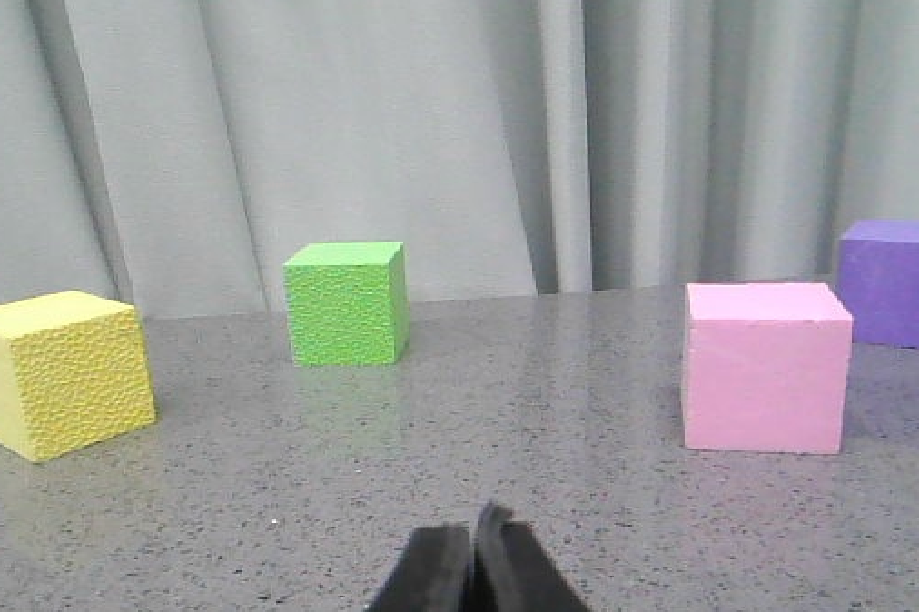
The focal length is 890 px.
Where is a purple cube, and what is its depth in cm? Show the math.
Location: (898, 262)
Edges: (890, 343), (904, 220)
Size in the image = √((904 − 890)² + (343 − 220)²) = 124 px
Actual size ≈ 7.2 cm
Depth = focal length × actual size / size in the image = 890 × 7.2 / 124 = 51.7 cm
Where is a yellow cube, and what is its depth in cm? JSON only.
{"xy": [55, 362], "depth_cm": 39.9}
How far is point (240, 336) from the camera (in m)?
0.578
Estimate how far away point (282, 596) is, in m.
0.292
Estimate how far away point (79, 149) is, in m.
0.609
